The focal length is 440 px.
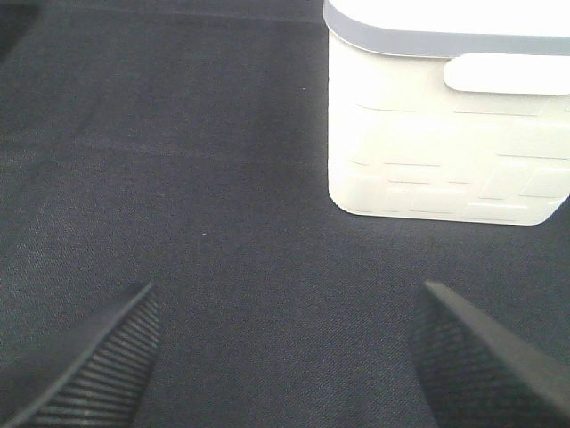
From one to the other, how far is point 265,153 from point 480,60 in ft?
0.832

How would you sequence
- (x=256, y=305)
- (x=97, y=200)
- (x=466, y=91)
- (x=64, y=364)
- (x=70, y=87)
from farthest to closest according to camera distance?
(x=70, y=87)
(x=97, y=200)
(x=256, y=305)
(x=466, y=91)
(x=64, y=364)

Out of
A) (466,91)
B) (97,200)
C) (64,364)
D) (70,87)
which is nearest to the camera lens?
(64,364)

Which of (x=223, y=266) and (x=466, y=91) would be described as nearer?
(x=466, y=91)

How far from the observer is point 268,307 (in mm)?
380

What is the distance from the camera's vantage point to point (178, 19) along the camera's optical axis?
0.664 m

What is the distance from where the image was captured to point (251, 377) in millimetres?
344

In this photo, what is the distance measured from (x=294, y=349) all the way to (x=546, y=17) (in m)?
0.293

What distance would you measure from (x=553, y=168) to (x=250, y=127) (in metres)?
0.307

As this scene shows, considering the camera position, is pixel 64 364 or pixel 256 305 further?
pixel 256 305

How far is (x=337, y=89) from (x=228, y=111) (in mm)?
217

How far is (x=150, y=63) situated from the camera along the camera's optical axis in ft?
1.956

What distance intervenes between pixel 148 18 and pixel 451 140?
0.510 m

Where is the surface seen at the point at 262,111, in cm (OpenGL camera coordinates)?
(-2.8, 10.5, -53.7)

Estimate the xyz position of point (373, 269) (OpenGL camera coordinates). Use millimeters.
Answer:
(80, -64, -402)

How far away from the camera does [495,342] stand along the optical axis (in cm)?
8.5

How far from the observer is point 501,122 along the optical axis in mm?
332

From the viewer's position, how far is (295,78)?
57.8cm

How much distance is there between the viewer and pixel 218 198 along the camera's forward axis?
17.85 inches

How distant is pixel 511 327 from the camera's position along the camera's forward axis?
0.369 metres

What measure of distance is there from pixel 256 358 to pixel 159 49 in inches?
17.67

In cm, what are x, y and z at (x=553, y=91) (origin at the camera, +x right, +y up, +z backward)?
(17.7, 7.1, -29.6)

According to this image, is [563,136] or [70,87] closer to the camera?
[563,136]
